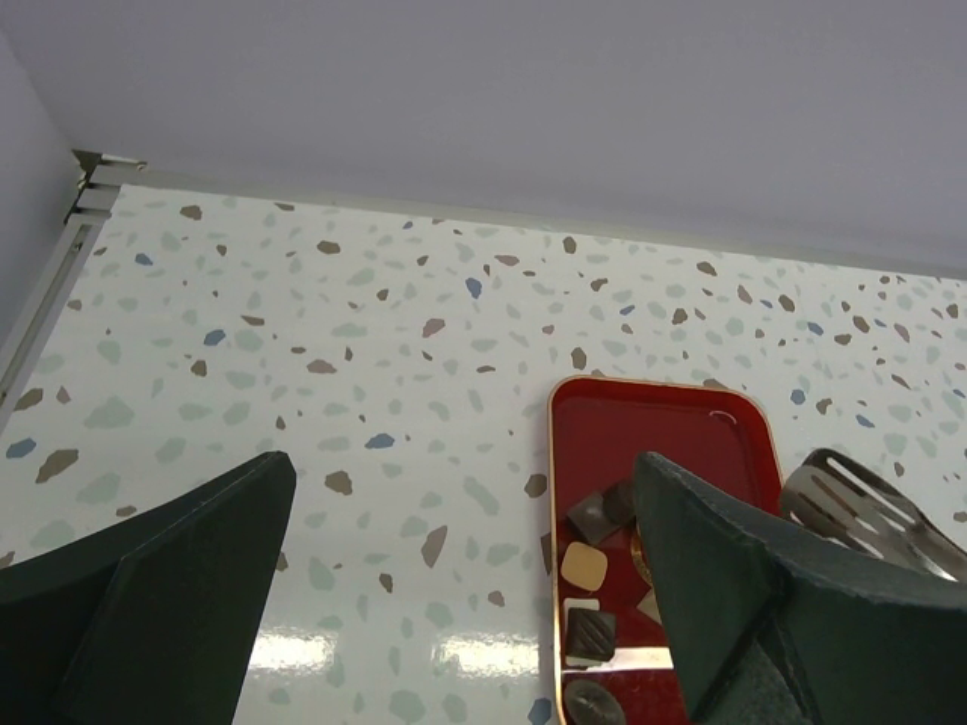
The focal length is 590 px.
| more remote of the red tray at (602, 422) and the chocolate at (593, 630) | red tray |
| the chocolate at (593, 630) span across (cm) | 2.7 |
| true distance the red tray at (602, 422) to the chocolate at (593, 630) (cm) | 15.4 |
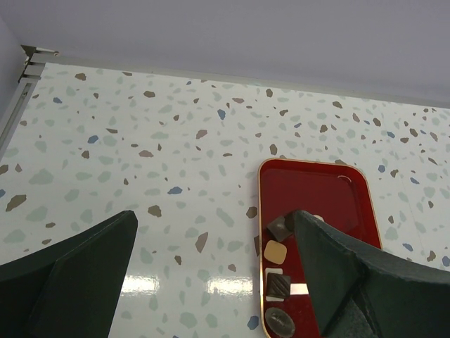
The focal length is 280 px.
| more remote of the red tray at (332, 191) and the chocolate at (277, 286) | red tray |
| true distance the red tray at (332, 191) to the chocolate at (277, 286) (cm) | 17.7 |
